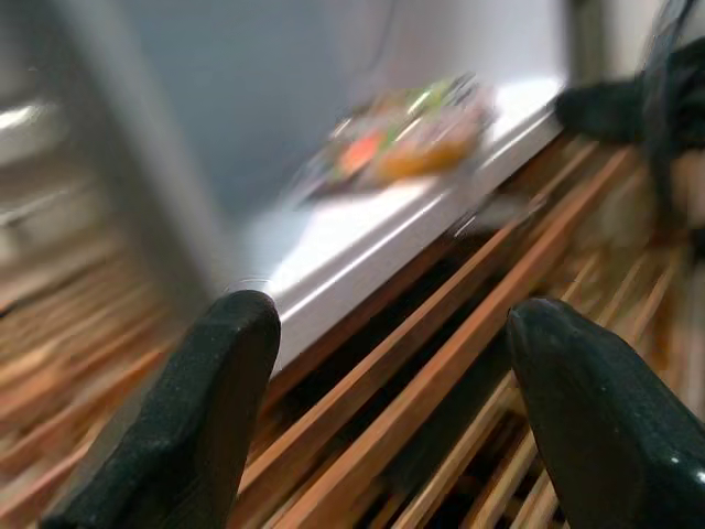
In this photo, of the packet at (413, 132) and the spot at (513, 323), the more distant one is the packet at (413, 132).
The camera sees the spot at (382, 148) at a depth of 0.29 m.
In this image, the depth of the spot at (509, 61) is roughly 0.42 m.
